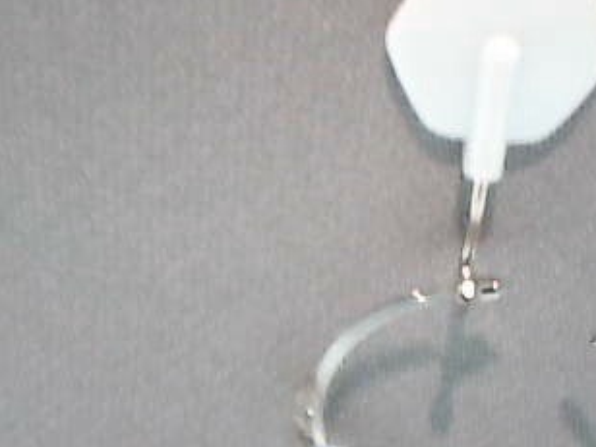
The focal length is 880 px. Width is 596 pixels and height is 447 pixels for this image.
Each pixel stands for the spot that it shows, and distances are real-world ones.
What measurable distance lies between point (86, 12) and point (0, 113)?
21 millimetres

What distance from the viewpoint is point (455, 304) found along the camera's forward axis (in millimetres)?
143

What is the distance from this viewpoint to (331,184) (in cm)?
13.4

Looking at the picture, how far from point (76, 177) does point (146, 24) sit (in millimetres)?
27

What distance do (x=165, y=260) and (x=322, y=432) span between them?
0.042 m

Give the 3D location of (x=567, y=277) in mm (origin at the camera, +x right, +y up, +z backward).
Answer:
(43, -9, -138)

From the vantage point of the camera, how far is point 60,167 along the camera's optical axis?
0.450 ft

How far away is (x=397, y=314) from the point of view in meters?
0.145

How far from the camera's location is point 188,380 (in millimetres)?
155

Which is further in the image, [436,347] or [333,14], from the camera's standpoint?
[436,347]

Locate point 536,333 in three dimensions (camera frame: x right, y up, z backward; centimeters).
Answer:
(3.9, -1.8, -14.4)

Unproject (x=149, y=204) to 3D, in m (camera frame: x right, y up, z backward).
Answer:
(-0.023, 0.003, -0.139)

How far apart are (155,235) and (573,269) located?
66 mm

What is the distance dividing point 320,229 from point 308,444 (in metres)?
0.043

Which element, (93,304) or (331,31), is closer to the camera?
(331,31)

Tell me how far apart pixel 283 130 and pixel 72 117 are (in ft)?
0.102

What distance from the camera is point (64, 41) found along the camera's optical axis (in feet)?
0.418

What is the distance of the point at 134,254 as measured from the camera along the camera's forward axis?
0.471 feet

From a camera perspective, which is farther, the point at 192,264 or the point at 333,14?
the point at 192,264

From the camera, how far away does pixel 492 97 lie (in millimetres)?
120

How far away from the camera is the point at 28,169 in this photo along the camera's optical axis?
13.8 centimetres
